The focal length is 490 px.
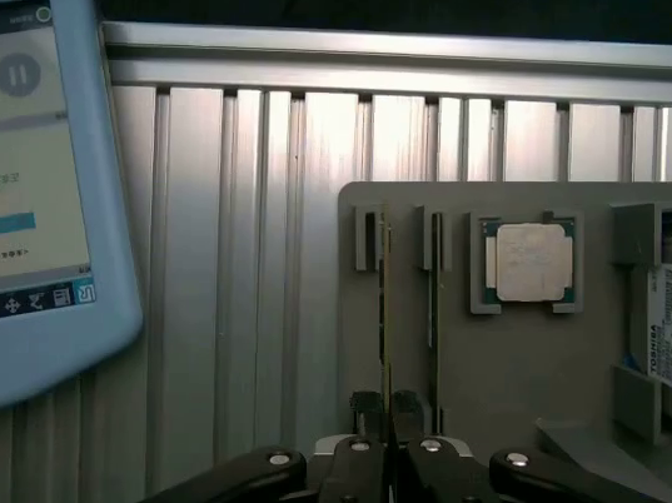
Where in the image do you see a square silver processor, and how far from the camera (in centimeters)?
(531, 262), 27.1 centimeters

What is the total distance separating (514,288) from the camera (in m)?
0.27

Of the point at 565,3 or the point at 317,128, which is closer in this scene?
the point at 317,128

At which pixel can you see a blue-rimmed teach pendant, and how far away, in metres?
(24, 183), 0.259 metres

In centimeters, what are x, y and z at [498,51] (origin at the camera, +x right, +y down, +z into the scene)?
(9.8, -12.0, 28.8)

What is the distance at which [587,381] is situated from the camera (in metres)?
0.29

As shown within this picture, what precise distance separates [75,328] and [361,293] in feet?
0.50

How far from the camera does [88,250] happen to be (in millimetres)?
257

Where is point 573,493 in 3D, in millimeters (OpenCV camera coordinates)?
(43, 43, 88)

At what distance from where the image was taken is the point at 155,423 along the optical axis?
0.29 meters

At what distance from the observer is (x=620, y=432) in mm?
288

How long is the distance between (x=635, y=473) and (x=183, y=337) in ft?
0.80

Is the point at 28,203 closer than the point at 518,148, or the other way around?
the point at 28,203

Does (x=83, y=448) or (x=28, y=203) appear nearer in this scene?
(x=28, y=203)

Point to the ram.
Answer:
[386, 308]

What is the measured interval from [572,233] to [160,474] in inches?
10.85

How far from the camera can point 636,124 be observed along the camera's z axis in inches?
11.40

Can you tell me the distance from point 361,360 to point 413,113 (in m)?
0.15

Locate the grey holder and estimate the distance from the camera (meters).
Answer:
(512, 370), 0.286 meters

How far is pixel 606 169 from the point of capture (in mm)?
289

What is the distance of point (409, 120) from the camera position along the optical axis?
291mm
